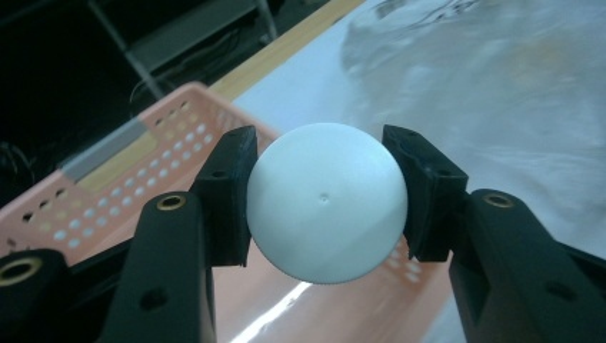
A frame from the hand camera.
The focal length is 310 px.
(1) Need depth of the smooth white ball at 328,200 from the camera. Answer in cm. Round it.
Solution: Around 9 cm.
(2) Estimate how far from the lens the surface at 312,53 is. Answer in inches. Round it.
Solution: About 18 in from the camera.
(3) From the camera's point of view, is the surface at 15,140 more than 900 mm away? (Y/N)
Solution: Y
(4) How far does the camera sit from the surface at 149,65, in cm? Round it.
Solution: About 152 cm from the camera.
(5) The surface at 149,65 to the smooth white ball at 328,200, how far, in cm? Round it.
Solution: 170 cm
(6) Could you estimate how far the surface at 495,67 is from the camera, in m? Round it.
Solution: Approximately 0.33 m.
